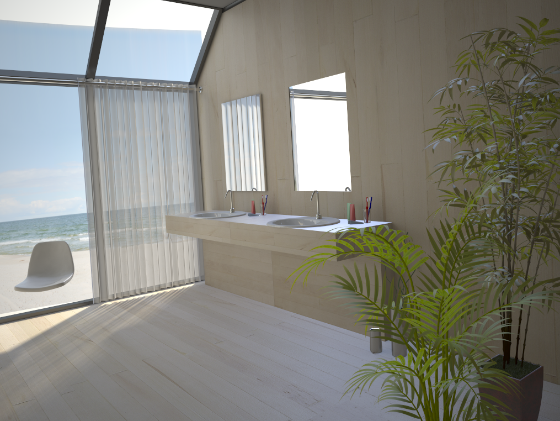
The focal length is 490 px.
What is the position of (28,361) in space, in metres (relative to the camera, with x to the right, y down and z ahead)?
(-1.66, 1.00, 3.30)

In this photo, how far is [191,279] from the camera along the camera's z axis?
204 inches

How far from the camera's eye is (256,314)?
4054 millimetres

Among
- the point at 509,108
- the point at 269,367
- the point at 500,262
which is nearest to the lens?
the point at 509,108

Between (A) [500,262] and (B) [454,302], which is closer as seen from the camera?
(A) [500,262]

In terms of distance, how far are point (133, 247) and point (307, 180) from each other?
1.95m

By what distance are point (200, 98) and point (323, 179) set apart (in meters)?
2.06

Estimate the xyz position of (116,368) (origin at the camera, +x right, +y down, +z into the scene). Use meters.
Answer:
(-1.02, 0.98, 3.10)

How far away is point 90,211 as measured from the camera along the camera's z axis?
4513mm

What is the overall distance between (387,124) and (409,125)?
0.60ft

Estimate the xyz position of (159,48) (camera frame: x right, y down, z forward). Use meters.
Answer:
(-3.65, -4.89, 14.55)

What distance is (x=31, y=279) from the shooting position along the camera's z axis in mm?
4001

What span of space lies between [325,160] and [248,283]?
1.46 meters

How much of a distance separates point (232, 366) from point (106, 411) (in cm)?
76

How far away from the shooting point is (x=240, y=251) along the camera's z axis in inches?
180

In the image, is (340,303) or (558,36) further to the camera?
(340,303)

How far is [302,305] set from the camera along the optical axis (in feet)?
12.9

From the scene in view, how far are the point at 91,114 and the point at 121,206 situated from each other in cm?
90

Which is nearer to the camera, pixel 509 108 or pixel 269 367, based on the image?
pixel 509 108

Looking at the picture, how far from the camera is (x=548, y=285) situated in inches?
99.8

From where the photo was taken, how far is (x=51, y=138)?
13.6 meters

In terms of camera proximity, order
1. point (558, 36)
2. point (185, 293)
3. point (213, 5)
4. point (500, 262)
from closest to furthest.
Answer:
1. point (558, 36)
2. point (500, 262)
3. point (213, 5)
4. point (185, 293)

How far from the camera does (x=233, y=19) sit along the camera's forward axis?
178 inches
